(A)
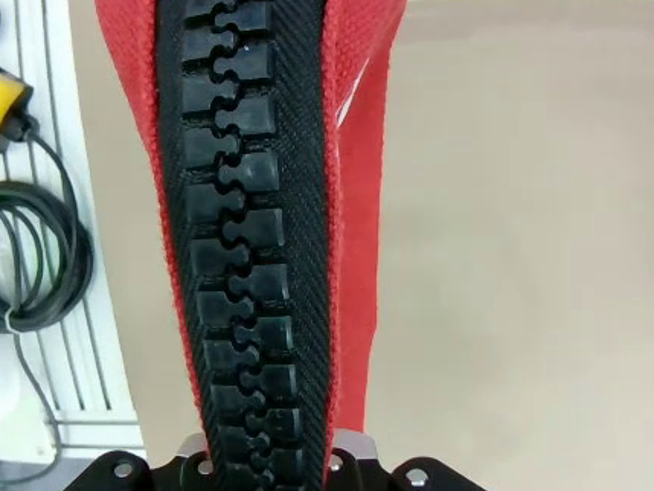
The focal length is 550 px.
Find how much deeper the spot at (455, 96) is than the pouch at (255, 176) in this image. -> 25.4 centimeters.
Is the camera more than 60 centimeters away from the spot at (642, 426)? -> No.
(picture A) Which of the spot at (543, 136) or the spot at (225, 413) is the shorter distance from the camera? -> The spot at (225, 413).
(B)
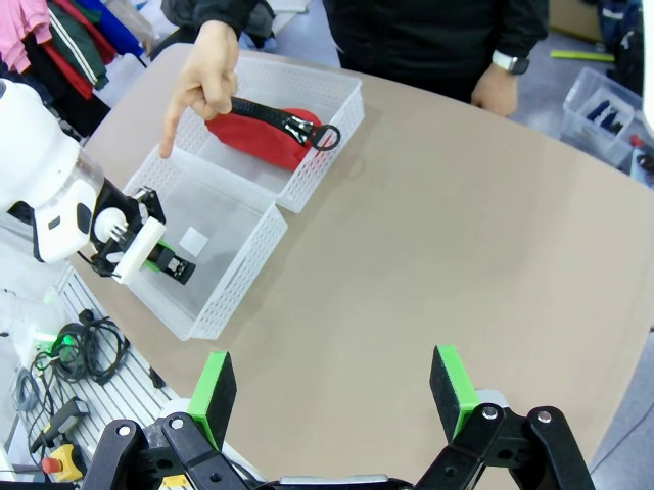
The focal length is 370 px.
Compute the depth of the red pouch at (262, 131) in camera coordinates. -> 51.0 centimeters.
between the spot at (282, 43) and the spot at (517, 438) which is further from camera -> The spot at (282, 43).
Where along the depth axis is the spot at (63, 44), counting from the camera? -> 123.3 centimeters.
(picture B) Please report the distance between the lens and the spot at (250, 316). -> 49.5 centimeters.
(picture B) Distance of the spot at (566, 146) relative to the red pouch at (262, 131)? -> 44.2 centimeters.
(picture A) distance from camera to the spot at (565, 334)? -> 35.6 centimeters.
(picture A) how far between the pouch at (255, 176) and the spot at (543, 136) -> 30.3 centimeters.
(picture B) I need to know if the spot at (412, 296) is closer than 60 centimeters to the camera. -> Yes.
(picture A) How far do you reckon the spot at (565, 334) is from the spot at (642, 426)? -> 12.0 centimeters.
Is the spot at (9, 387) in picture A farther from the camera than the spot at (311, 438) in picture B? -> Yes.
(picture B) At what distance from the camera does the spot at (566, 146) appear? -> 44.1 centimeters.
